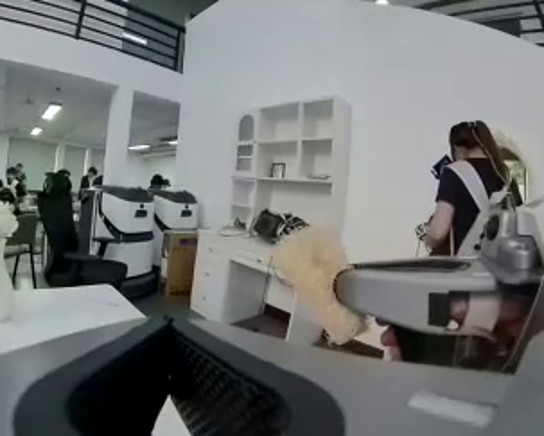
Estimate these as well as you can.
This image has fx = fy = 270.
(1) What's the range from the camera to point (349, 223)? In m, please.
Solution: 2.29 m
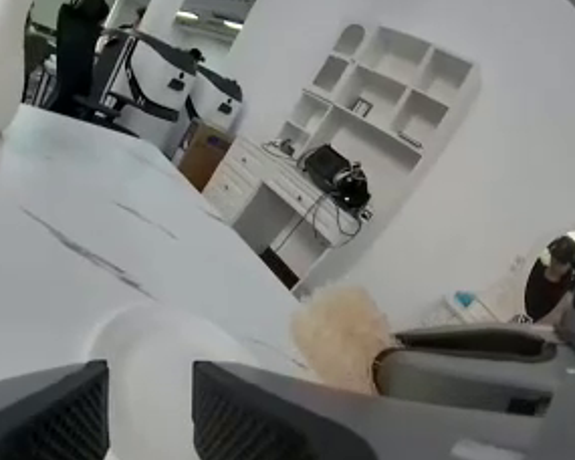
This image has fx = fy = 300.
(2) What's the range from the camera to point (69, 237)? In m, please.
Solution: 0.22 m
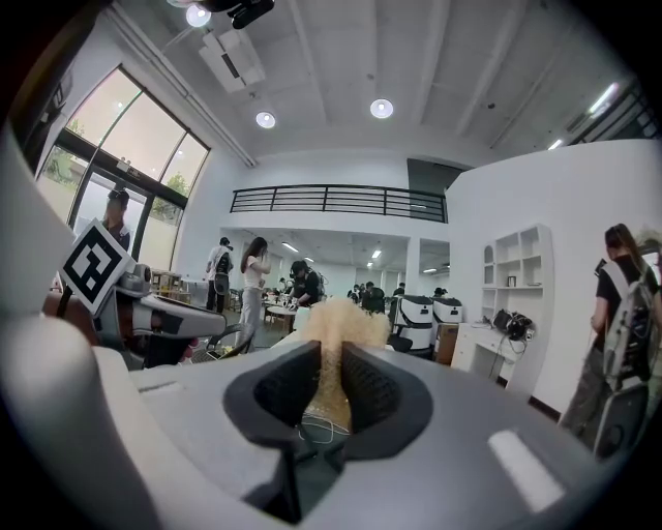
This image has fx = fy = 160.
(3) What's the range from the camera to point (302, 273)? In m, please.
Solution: 2.34 m
